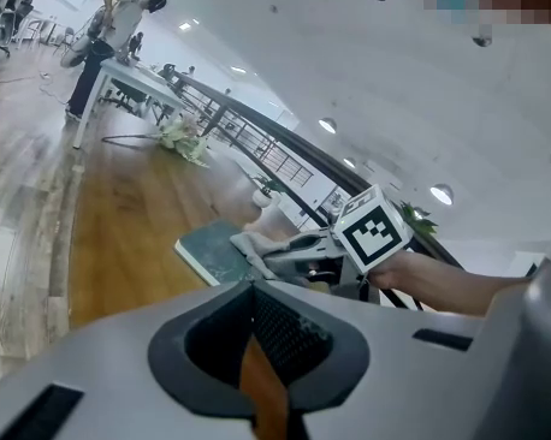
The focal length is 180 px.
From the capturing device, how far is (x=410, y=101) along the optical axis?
260.1cm

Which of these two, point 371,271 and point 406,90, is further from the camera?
point 406,90

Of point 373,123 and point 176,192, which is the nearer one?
point 176,192

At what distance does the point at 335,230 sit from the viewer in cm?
20.8

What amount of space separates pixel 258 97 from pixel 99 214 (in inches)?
223.40

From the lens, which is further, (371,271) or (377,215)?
(371,271)

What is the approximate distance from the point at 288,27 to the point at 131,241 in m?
4.629

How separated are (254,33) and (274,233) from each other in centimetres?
445.6

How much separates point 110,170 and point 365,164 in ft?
20.173

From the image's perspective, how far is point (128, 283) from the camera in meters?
0.136

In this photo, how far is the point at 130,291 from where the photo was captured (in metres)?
0.133

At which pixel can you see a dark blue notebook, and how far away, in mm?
(208, 248), 234 mm

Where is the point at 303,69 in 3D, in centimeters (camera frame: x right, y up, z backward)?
(80.8, 363.4, -357.7)

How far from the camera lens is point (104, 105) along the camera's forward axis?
5.363ft

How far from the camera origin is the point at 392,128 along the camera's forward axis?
3.500m

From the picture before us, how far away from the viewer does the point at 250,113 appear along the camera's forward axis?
38.35 inches

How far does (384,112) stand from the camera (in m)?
3.316

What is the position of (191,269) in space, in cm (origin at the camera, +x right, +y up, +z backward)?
(-9.9, -6.3, -20.5)
